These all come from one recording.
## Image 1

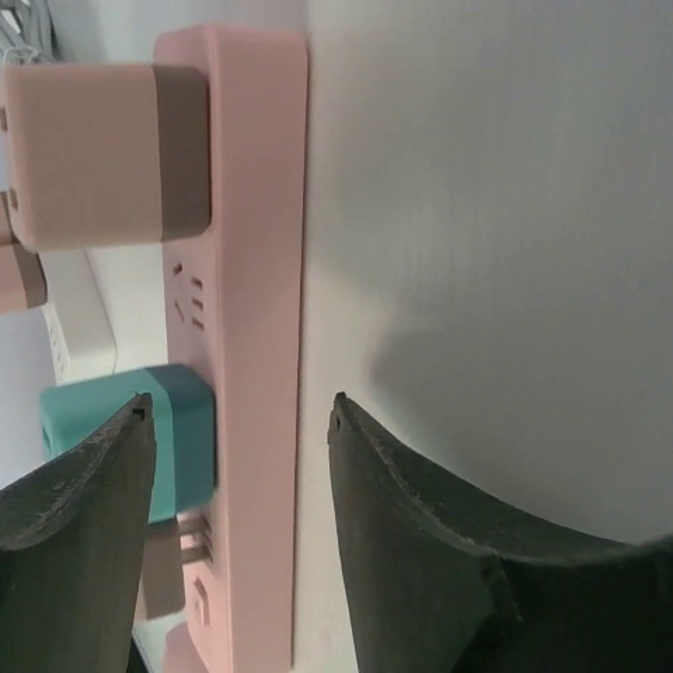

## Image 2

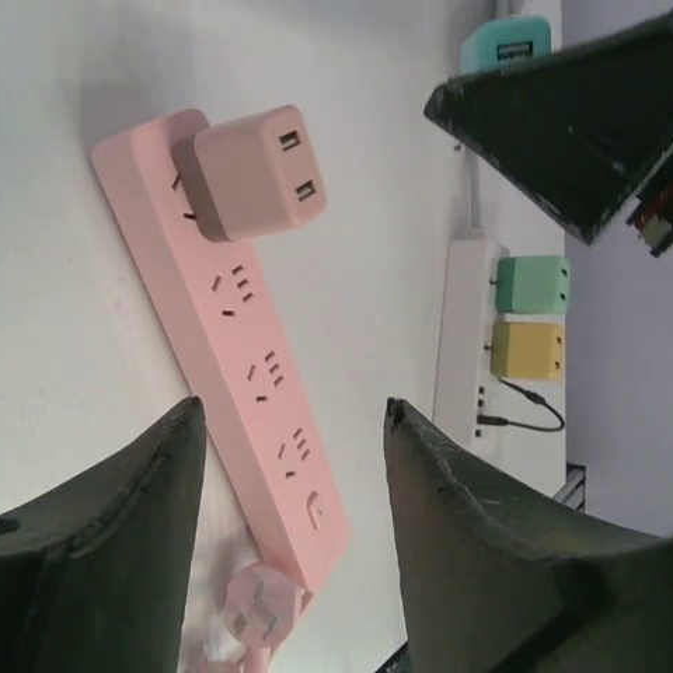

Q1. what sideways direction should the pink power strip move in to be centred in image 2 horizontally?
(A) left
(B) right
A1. (B) right

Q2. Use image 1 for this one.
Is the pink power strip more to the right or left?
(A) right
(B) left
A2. (B) left

